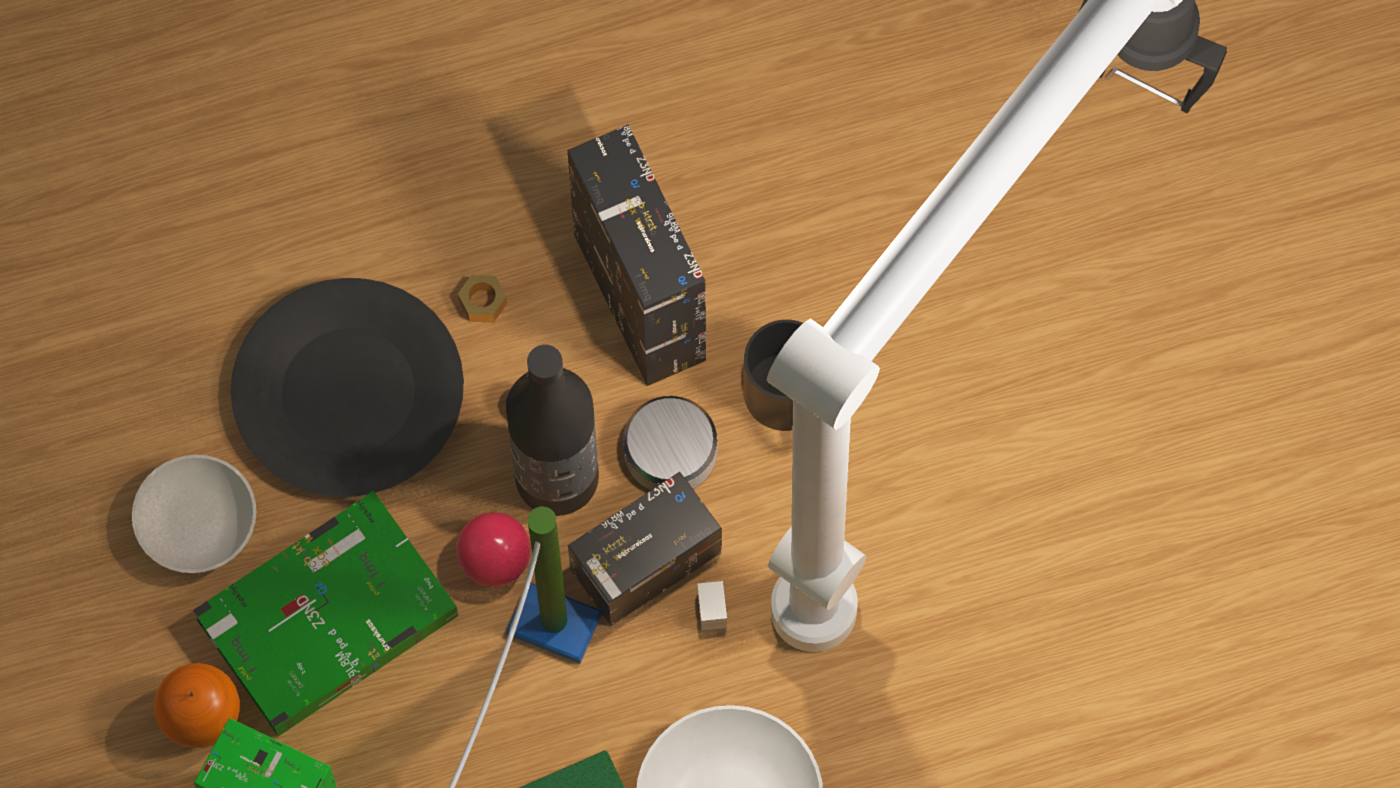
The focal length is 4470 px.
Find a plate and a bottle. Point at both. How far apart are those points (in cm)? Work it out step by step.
Plate: at (347, 387), depth ≈ 406.6 cm
Bottle: at (552, 435), depth ≈ 384.1 cm
Gap in the image plane ≈ 19.8 cm
Depth gap = 406.6 - 384.1 = 22.5 cm
Straight-line distance = √(gap in the image plane² + depth gap²) = √(19.8² + 22.5²) = 30.0 cm
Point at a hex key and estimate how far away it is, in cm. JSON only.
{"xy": [1142, 84], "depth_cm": 381.9}
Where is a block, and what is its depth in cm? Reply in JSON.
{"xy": [712, 606], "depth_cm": 396.6}
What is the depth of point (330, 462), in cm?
403.7
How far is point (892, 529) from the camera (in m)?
4.022
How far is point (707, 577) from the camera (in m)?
4.008
